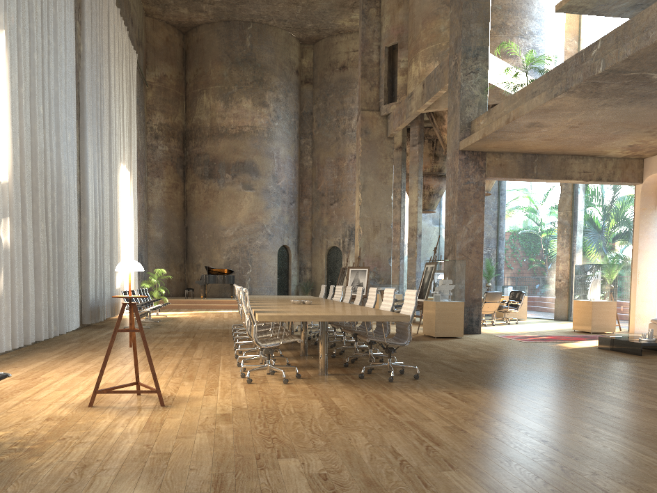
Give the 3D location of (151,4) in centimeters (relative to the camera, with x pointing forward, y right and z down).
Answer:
(2469, -678, -915)

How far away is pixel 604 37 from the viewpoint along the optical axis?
28.6ft

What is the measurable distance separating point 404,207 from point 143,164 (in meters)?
10.3

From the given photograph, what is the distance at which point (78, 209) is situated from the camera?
44.2 ft

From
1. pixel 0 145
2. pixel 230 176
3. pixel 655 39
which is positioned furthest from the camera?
pixel 230 176

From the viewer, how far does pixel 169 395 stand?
5.71m

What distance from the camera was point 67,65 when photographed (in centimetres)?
1227

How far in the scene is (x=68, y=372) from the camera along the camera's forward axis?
23.1 ft

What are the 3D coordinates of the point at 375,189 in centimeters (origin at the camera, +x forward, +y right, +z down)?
(1999, 150, -178)

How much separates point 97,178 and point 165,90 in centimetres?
1271

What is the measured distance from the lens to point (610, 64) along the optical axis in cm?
811

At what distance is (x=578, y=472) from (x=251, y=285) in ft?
74.1

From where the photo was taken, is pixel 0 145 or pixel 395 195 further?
pixel 395 195

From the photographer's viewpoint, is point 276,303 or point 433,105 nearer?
point 276,303

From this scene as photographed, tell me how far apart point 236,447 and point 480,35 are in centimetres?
1159

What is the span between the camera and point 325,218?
27270mm

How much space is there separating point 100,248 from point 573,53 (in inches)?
556

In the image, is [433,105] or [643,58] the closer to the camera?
[643,58]

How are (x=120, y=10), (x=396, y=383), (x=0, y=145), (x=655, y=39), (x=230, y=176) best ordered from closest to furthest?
(x=396, y=383) → (x=655, y=39) → (x=0, y=145) → (x=120, y=10) → (x=230, y=176)

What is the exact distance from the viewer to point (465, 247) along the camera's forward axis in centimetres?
1306

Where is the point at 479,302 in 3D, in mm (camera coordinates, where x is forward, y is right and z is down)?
(13051, 3236, 1203)

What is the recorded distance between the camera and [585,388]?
6413mm

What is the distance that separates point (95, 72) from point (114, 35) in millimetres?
3285
